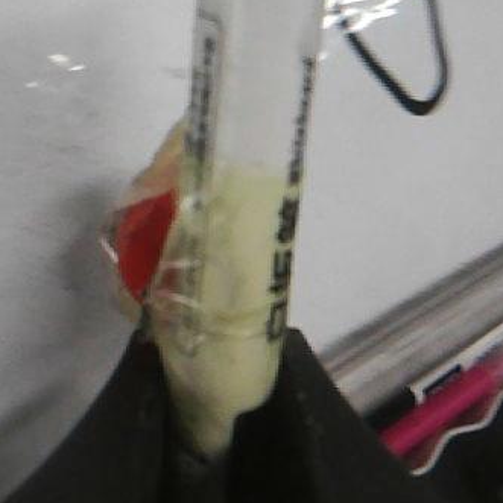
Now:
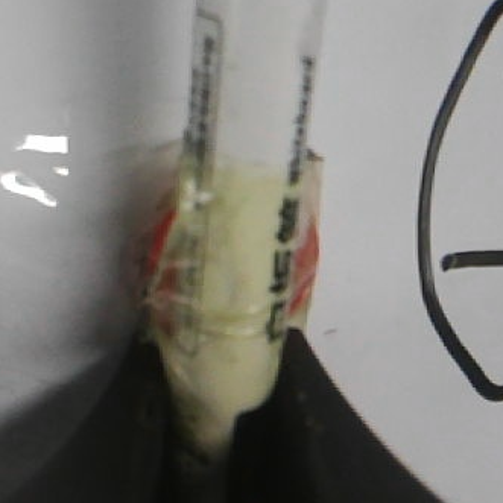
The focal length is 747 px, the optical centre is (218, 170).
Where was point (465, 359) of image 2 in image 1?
[384, 79]
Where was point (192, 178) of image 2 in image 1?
moved
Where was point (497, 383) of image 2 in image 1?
[414, 100]
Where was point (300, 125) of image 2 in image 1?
moved
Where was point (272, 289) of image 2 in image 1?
moved
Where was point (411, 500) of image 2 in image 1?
on the gripper
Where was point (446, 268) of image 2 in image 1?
out of view
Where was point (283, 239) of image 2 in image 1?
moved
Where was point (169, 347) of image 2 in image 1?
on the gripper
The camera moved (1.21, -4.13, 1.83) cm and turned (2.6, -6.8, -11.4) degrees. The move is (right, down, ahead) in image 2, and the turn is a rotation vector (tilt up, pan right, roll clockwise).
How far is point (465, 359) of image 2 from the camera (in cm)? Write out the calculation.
Same point in image 1: (384, 79)
Lens distortion: small
Corrected for the turn = (384, 79) rotated by (-2.6, 6.8, 11.4) degrees = (491, 155)
Disparity in y = 155 - 359 = -204 px
Pixels from centre = 155 - 170 = -15 px
Depth = (focal length × move down - pixels from centre × move ahead) / disparity = (747 × (-4.13) - (-15) × 1.83) / (-204) = (-3085.11 - (-27.45)) / (-204) = -3057.66 / (-204) = 15.0 cm
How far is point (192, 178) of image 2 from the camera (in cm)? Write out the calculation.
Same point in image 1: it moved, so can't triangulate
Estimated depth ≈ 8.4 cm
